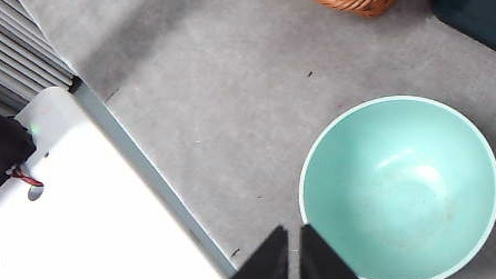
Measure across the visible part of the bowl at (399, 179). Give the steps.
Physical span ≈ 12.4 cm
Edges: (335, 118), (472, 257)
Apparent span = sqrt((472 - 335)^2 + (257 - 118)^2) = 195 px
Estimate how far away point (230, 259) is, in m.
0.38
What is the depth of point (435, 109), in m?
0.32
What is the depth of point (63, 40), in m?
0.57
